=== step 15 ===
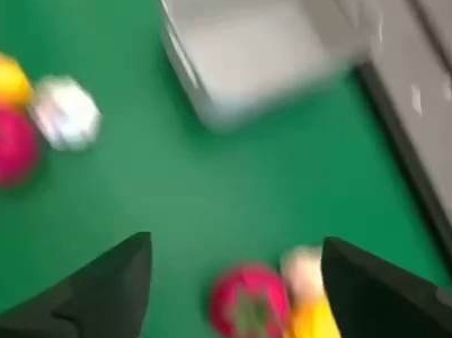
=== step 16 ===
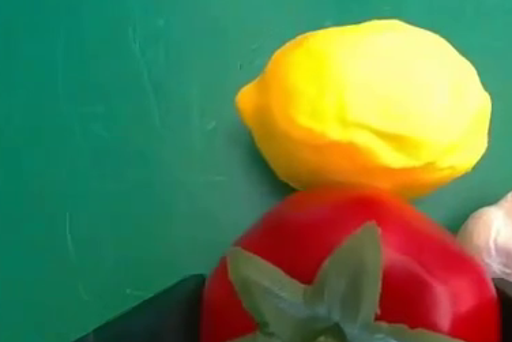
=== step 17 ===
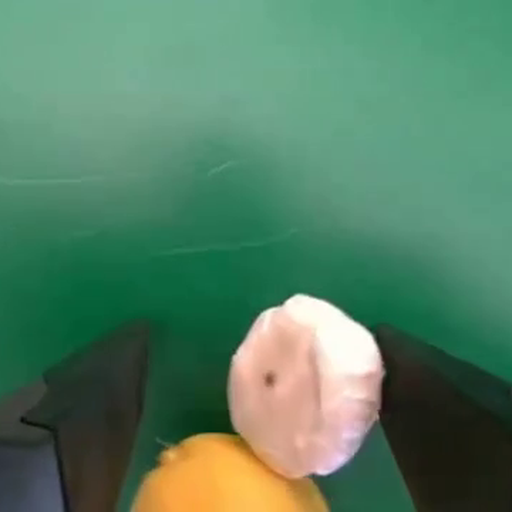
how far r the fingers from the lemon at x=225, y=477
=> 0.031 meters
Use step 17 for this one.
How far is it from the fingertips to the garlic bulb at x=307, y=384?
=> 0.020 meters
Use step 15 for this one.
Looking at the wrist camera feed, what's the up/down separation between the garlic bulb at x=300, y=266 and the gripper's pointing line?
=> 0.135 meters down
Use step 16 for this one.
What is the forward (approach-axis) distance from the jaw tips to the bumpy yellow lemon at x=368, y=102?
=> 0.013 meters
